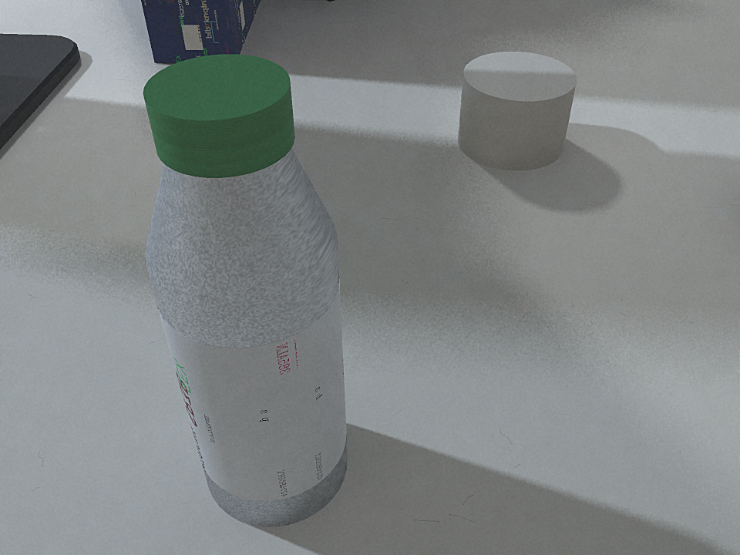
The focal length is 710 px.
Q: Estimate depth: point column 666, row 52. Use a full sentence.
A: From where the picture was taken, point column 666, row 52 is about 0.475 metres away.
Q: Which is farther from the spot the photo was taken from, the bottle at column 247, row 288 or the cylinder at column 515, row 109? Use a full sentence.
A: Between the bottle at column 247, row 288 and the cylinder at column 515, row 109, the one lying at greater depth is the cylinder.
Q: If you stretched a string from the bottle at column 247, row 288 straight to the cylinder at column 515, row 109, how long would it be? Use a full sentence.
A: A string stretched from the bottle at column 247, row 288 to the cylinder at column 515, row 109 would measure 0.229 metres.
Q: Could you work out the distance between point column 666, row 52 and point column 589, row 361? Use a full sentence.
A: Between point column 666, row 52 and point column 589, row 361, the distance is 0.299 metres.
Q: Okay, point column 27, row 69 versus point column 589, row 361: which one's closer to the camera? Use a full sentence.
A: Of point column 27, row 69 and point column 589, row 361, the camera is closer to point column 589, row 361.
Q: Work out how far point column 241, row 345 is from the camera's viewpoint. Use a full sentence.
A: Point column 241, row 345 is at a depth of 0.165 metres.
